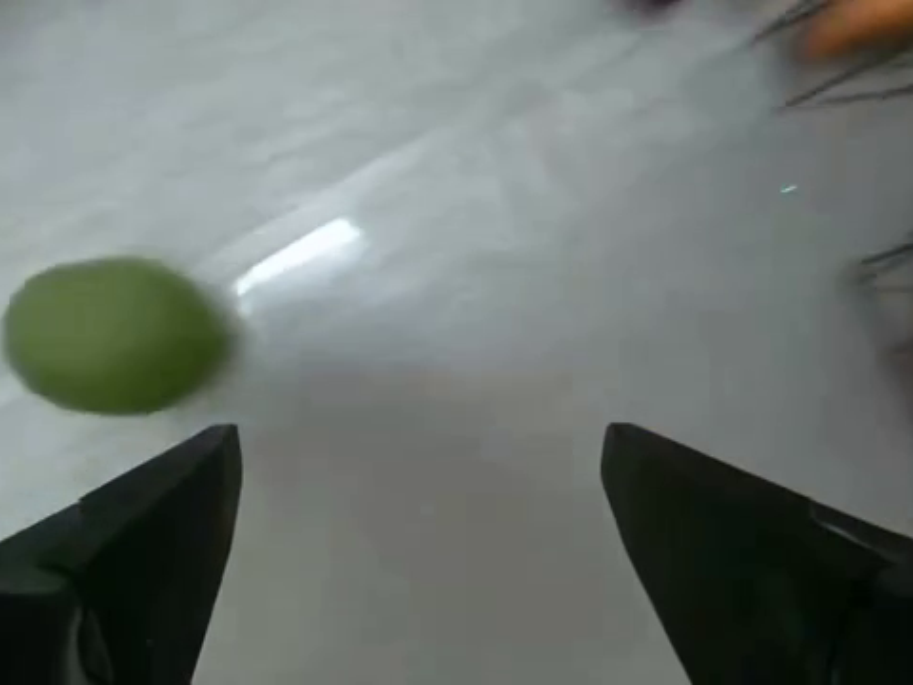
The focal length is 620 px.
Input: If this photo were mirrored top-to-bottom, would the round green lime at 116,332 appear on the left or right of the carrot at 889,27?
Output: Left
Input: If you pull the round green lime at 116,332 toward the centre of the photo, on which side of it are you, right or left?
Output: Right
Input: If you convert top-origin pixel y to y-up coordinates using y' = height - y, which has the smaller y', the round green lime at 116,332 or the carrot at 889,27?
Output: The round green lime
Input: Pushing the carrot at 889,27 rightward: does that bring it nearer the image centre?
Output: No
